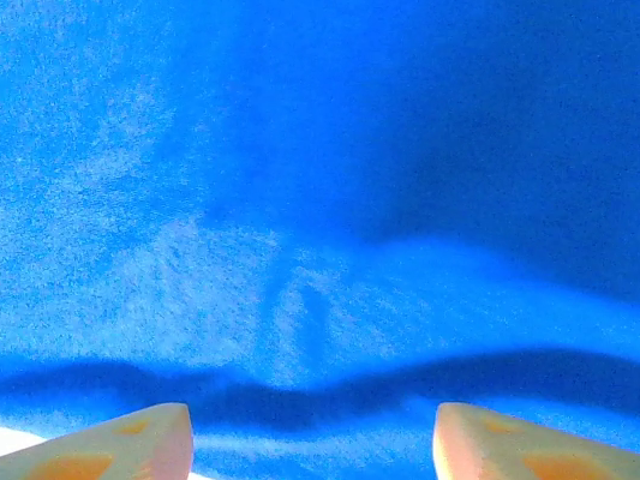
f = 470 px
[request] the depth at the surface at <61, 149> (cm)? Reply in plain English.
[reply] The surface at <61, 149> sits 14.6 cm from the camera.
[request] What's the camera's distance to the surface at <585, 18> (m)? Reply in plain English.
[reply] The distance between the lens and the surface at <585, 18> is 0.106 m.
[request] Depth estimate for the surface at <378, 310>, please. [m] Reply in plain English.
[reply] The range from the camera to the surface at <378, 310> is 0.133 m.
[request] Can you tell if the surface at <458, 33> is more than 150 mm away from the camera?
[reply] no
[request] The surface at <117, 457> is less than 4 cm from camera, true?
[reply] no
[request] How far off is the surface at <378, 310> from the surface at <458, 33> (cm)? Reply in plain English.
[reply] The actual distance between the surface at <458, 33> and the surface at <378, 310> is close to 7.3 cm.
